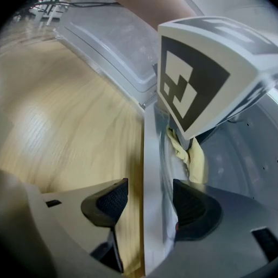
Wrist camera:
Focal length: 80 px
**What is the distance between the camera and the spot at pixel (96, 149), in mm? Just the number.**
104

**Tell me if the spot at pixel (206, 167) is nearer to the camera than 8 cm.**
No.

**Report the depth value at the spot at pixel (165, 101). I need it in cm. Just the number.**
7.2

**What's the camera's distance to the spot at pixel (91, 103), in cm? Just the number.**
12.1

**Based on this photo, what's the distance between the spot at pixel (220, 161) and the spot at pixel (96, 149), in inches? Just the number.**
14.6

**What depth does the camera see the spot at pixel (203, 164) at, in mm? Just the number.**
135

